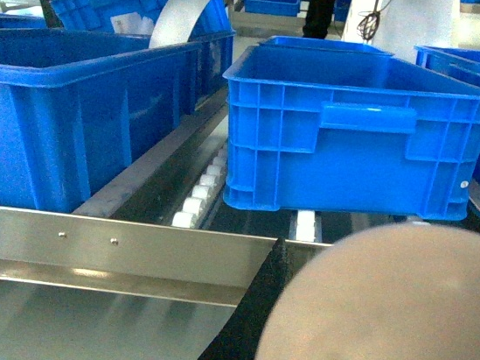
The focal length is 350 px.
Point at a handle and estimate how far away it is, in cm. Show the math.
Location: (353, 116)
Edge pixels: (322, 114), (415, 121)
Size in the image = √((415 − 322)² + (121 − 114)²) = 93 px
Physical size ≈ 10.2 cm
Distance from the camera = focal length × physical size ÷ size in the image = 350 × 10.2 ÷ 93 = 38.4 cm
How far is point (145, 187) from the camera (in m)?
0.459
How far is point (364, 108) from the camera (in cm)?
38.2
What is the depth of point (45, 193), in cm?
37.9
